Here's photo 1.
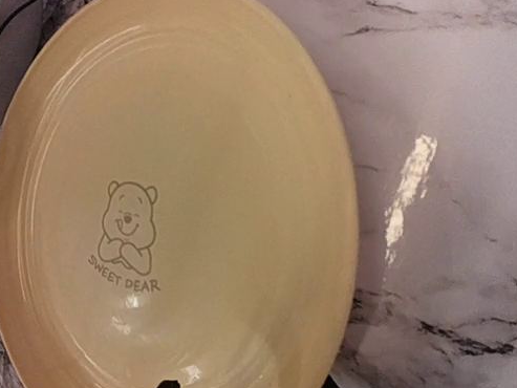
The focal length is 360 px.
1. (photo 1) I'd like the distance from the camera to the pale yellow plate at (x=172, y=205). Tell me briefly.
It's 132 mm away.
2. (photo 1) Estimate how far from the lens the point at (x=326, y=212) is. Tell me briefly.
Its depth is about 97 mm.
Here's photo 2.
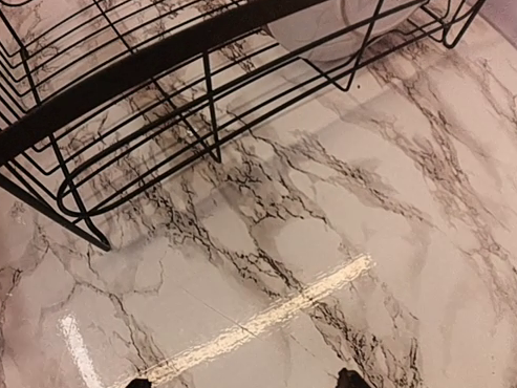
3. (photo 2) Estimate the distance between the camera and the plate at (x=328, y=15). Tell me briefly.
The depth is 229 mm.
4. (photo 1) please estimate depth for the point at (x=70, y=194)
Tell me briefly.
About 159 mm.
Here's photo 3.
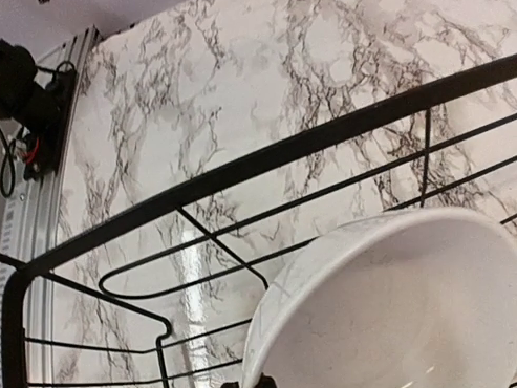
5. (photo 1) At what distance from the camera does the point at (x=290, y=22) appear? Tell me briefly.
121 mm, roughly.
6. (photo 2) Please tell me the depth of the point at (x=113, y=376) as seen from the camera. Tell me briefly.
I'd say 209 mm.
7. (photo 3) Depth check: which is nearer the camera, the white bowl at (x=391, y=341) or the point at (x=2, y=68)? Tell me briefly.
Should be the white bowl at (x=391, y=341).
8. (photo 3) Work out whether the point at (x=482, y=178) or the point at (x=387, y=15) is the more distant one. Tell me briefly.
The point at (x=387, y=15) is further away.
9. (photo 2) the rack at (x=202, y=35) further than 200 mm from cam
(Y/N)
N
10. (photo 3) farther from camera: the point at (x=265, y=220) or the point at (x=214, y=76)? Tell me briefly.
It's the point at (x=214, y=76).
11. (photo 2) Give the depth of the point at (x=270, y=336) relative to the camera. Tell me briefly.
I'd estimate 223 mm.
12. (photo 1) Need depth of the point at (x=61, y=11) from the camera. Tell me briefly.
The camera is 200 mm from the point at (x=61, y=11).
